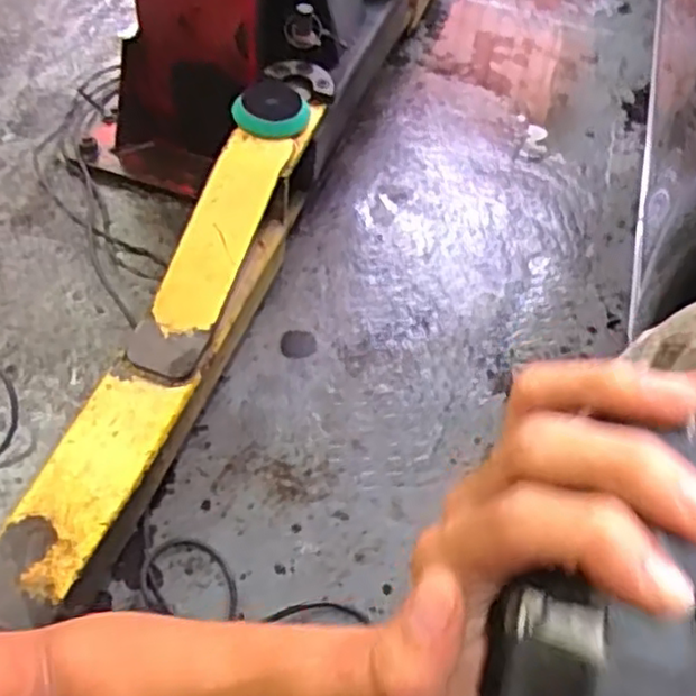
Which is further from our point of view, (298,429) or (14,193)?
(14,193)

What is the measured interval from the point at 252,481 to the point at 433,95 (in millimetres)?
816

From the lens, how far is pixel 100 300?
3.684 ft

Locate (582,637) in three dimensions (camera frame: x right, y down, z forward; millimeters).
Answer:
(59, 72, 200)

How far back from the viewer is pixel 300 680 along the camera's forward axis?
0.328 m

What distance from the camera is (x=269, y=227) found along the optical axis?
3.381ft

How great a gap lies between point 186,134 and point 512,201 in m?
0.546

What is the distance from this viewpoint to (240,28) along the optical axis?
1120mm

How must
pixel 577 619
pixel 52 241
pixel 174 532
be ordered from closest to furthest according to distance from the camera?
pixel 577 619 → pixel 174 532 → pixel 52 241

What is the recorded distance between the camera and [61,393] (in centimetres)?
103.8

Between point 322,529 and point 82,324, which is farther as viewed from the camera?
point 82,324

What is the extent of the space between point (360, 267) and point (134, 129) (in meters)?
0.424

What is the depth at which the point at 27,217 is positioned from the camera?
47.03 inches

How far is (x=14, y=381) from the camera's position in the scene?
1.035 meters

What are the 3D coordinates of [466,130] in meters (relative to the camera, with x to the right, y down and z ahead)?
(0.210, -0.386, 1.385)

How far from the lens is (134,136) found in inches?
49.42

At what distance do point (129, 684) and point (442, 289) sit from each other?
91.2cm

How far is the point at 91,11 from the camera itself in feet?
4.869

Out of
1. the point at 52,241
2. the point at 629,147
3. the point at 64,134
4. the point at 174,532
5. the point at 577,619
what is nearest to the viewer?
the point at 577,619

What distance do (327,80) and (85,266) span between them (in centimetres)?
43.4

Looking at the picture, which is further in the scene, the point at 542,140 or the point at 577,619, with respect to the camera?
the point at 542,140

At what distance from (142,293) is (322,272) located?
0.855ft

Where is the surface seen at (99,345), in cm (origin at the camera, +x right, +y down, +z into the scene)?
(-33.7, -0.5, 108.6)
